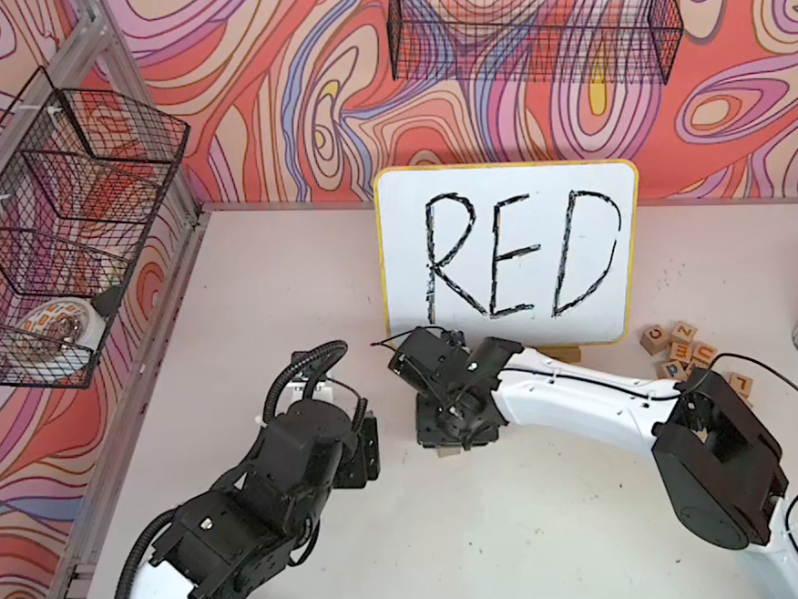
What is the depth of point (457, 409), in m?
0.68
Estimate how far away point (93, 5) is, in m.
0.93
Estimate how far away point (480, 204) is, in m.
0.88
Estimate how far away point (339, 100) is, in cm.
110.2
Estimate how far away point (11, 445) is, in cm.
80.0
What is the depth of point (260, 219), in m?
1.25
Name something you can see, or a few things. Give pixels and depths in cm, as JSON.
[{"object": "tape roll in basket", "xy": [79, 322], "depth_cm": 72.7}]
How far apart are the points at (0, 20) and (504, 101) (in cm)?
68.5
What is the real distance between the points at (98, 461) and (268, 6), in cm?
70.5
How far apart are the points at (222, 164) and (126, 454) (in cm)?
51.1
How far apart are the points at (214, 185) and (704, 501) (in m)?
1.02
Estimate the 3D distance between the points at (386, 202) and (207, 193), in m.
0.53
